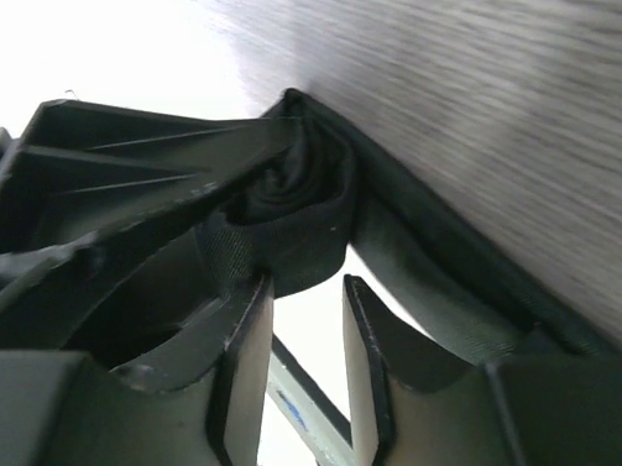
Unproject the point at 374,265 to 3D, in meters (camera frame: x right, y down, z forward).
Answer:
(0.021, 0.011, 0.163)

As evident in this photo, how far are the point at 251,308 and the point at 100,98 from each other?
47.0cm

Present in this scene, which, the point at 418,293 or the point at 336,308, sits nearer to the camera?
the point at 418,293

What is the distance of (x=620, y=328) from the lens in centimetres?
10.0

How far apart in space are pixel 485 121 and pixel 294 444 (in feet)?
1.527

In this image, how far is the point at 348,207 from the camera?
14.5 centimetres

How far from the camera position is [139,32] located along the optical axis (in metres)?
0.280

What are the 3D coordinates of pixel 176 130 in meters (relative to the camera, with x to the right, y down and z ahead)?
(-0.043, -0.033, 0.155)

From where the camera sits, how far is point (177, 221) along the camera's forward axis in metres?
0.128

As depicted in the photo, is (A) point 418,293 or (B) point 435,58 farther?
(A) point 418,293

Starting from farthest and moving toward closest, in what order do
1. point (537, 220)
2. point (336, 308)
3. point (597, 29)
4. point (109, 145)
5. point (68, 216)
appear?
point (336, 308) → point (109, 145) → point (68, 216) → point (537, 220) → point (597, 29)

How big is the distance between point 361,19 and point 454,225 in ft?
0.188

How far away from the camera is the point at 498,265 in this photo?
0.118 meters

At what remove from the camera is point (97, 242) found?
0.110 meters

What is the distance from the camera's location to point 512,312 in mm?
120

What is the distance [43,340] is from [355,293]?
0.230ft

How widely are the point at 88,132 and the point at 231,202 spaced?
0.172 ft

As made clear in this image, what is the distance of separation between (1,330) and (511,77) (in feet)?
0.357

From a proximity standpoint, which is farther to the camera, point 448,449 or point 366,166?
point 366,166

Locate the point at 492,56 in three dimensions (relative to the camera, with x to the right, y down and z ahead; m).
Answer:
(0.036, -0.035, 0.094)

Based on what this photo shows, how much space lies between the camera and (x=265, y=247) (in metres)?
0.140

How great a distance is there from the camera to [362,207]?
0.500ft

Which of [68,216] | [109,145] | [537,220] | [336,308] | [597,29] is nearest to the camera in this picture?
[597,29]
